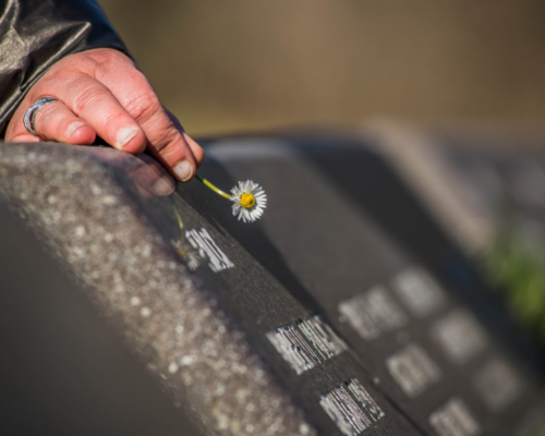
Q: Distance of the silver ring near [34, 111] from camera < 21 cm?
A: Nope.
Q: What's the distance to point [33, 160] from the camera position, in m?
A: I'd say 0.332 m.
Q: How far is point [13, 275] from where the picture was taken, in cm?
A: Estimated at 37.1 cm.
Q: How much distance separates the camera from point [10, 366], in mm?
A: Roughly 376 mm.
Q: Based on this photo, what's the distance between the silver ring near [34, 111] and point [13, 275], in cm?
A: Estimated: 8.4 cm.
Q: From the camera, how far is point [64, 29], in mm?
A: Looks like 437 mm.
